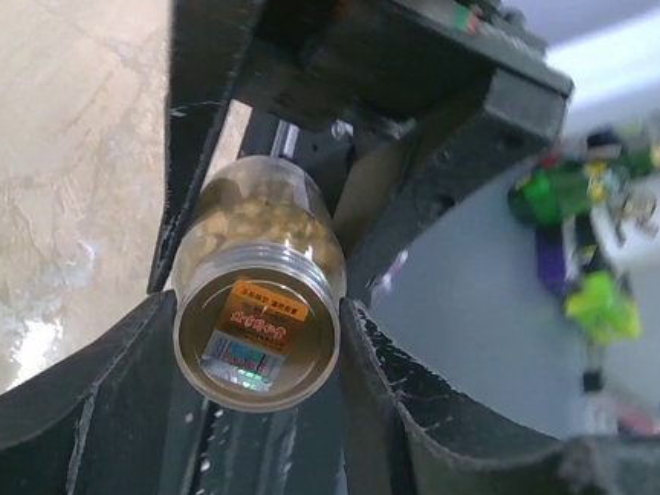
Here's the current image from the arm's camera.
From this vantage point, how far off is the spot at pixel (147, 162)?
about 41.8 cm
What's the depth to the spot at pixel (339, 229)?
about 21.2 cm
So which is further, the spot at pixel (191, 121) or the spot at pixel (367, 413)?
the spot at pixel (191, 121)
